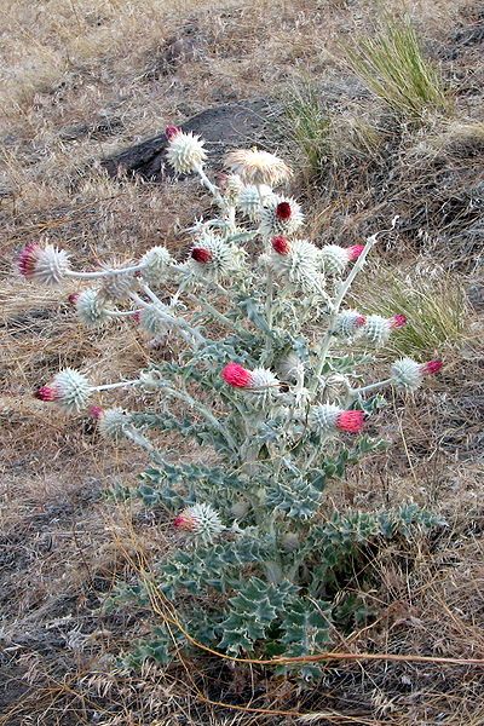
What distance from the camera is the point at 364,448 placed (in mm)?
2838

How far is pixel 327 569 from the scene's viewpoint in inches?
119

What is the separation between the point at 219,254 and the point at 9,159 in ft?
16.3

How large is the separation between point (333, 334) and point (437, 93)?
3204 mm

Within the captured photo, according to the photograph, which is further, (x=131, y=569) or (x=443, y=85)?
(x=443, y=85)

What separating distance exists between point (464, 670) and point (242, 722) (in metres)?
0.59

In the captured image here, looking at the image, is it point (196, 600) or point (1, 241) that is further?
point (1, 241)

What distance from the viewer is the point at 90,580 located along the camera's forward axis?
139 inches

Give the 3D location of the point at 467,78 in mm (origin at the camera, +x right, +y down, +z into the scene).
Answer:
(1279, -1615, 6082)

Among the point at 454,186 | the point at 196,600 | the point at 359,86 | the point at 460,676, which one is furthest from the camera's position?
the point at 359,86

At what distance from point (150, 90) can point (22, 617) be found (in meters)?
5.29

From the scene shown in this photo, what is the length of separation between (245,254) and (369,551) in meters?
0.93

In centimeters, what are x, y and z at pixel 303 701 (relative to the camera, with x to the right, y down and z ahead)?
(16, 88, 279)

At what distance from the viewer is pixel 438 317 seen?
4164mm

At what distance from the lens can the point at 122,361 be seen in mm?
5012

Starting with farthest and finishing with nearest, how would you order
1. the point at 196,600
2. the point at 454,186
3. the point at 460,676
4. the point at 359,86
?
the point at 359,86
the point at 454,186
the point at 196,600
the point at 460,676

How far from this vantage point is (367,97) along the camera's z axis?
247 inches

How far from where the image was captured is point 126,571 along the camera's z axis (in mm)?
3492

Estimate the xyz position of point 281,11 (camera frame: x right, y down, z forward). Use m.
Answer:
(0.30, -2.66, 8.13)

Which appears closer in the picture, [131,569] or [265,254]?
[265,254]

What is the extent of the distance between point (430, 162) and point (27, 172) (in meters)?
3.05

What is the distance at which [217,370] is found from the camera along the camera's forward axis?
2.82 m

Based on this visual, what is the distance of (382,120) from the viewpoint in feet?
19.0
